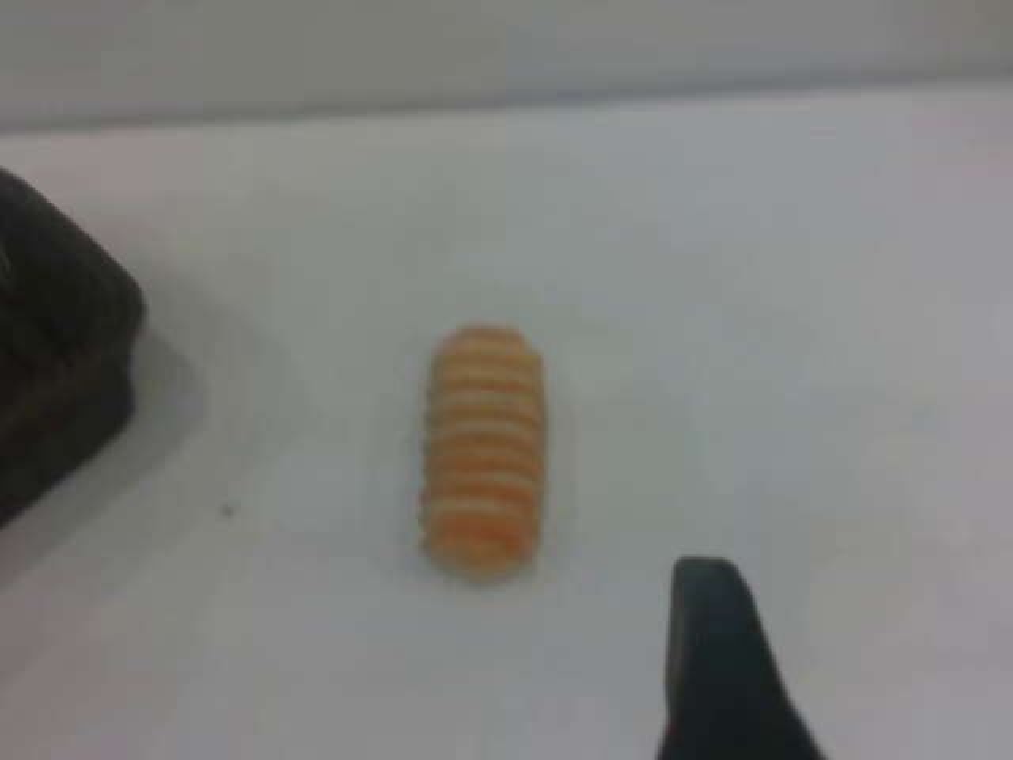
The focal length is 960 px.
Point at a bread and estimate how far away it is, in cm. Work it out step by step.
Position in the image: (481, 469)
Edges: (422, 449), (544, 456)
Apparent size = √((544 - 422)² + (456 - 449)²) = 122 px
True size ≈ 6.2 cm
Depth = focal length × true size / apparent size = 960 × 6.2 / 122 = 48.8 cm
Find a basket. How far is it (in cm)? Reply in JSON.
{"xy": [56, 382], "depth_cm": 47.8}
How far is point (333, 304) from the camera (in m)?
0.60
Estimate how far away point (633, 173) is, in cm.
64.1
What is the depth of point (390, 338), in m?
0.58
